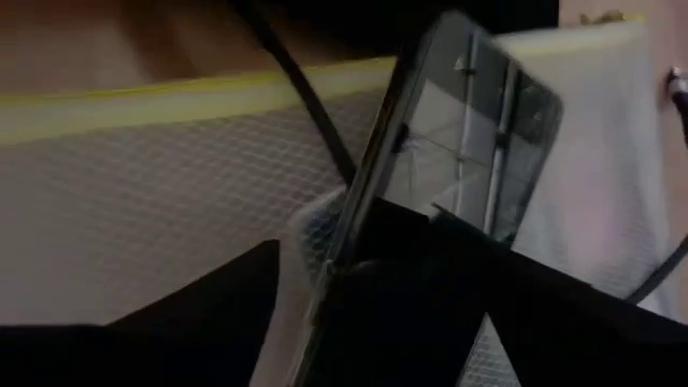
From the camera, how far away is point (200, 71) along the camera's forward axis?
0.149m

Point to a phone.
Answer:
[457,140]

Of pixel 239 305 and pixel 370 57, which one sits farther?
pixel 370 57

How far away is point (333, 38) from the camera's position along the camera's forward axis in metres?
0.167

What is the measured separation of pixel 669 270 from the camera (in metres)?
0.235

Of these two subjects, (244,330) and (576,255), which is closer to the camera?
(244,330)

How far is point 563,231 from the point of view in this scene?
0.204m

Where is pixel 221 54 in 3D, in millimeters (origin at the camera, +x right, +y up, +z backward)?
(-55, 61, -152)

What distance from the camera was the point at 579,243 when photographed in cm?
20.9

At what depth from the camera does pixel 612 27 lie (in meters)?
0.224

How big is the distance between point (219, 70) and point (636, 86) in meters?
0.267

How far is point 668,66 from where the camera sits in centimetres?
24.9

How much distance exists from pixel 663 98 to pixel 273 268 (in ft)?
0.996

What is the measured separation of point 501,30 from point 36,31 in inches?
8.47

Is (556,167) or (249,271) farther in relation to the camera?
(556,167)

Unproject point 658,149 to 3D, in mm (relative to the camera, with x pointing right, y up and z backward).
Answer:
(218, 31, -242)

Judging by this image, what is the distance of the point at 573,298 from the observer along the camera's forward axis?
68mm

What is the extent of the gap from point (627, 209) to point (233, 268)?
0.253 metres
